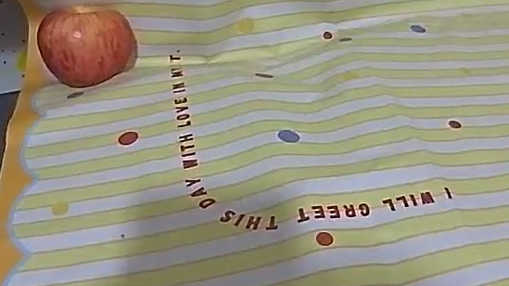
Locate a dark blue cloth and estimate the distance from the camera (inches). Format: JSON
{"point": null, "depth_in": null}
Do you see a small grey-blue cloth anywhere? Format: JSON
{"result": false}
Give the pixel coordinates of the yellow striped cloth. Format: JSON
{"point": [307, 114]}
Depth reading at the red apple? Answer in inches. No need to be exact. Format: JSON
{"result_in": 18}
